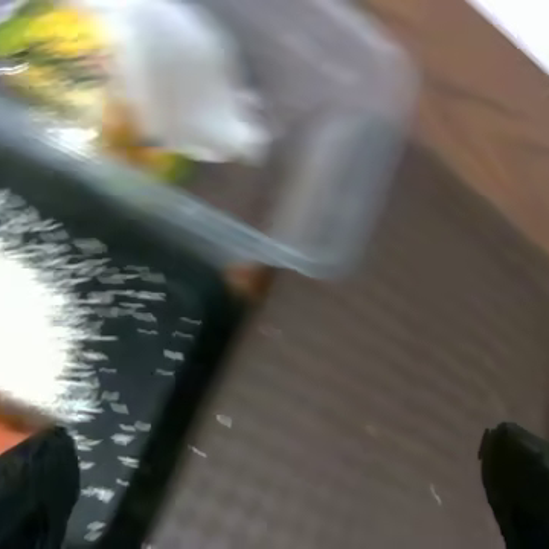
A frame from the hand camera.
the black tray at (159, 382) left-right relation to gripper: left
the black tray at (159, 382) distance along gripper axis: 15.4 centimetres
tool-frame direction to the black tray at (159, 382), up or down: down
